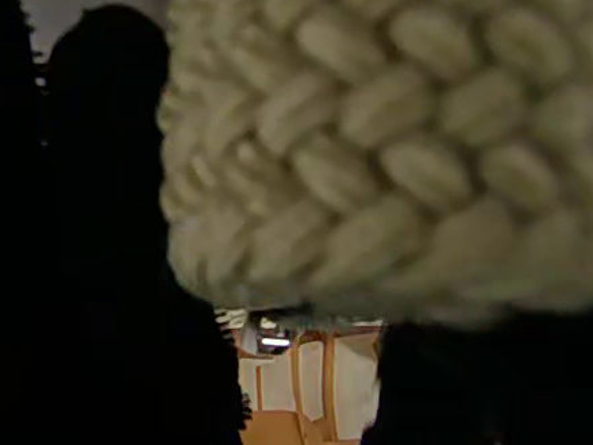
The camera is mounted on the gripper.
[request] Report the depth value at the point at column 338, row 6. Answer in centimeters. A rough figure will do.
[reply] 6
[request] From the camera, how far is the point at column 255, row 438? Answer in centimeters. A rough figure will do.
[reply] 72
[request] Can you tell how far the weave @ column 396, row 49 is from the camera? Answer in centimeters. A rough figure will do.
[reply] 6
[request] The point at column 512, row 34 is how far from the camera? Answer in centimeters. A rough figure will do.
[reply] 6
